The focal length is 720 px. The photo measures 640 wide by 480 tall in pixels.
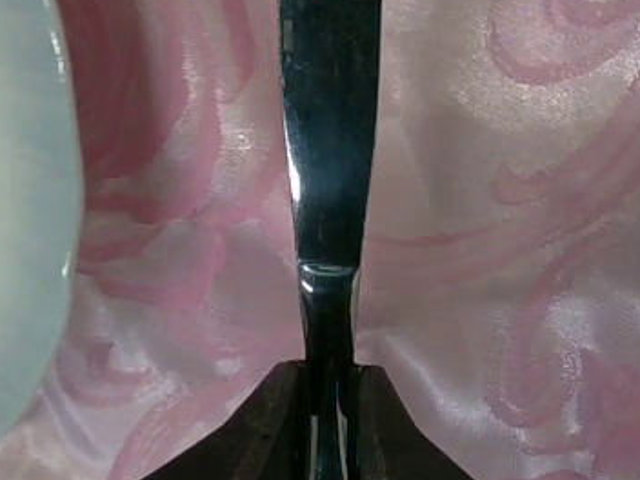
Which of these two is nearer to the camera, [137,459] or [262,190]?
[262,190]

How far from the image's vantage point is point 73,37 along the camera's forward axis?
6.35 inches

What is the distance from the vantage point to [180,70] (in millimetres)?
161

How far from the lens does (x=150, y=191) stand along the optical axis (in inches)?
6.77

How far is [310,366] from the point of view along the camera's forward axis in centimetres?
14.1

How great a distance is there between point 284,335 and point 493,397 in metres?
0.054

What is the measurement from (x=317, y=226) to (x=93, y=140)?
72 millimetres

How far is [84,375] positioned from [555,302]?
0.127m

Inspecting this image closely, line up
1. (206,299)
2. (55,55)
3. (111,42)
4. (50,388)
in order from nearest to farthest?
(55,55) → (111,42) → (206,299) → (50,388)

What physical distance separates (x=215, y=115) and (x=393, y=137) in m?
0.040

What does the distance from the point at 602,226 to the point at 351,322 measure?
0.065 m

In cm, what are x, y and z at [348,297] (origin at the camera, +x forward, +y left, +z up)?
(13.3, -0.5, -1.1)

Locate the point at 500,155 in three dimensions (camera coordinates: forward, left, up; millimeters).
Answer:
(159, -40, 19)

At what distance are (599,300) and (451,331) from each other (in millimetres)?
35

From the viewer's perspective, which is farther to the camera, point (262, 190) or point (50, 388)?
point (50, 388)

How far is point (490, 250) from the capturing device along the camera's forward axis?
0.165 metres

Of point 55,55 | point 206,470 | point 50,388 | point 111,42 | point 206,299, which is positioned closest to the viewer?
point 206,470

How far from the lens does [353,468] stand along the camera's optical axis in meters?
0.142

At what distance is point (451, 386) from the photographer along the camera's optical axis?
0.573 feet

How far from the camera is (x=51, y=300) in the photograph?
0.149 meters

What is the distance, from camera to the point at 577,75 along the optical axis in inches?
5.95

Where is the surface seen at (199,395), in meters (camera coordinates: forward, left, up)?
(0.191, 0.032, -0.042)

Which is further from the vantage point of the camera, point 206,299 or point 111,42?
point 206,299
